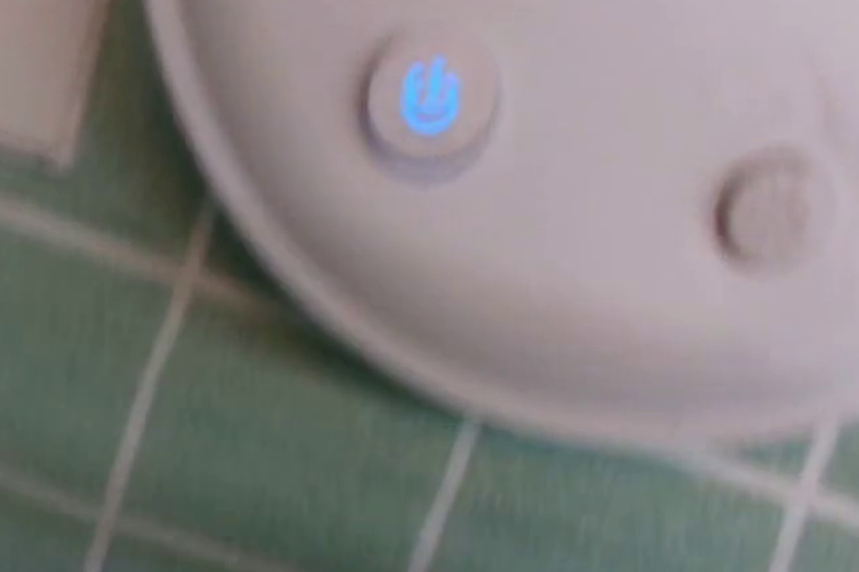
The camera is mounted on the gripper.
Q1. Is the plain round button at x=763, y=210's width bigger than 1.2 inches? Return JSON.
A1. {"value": false}

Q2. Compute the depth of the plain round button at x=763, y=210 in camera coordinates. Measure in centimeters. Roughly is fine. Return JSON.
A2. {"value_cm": 14}

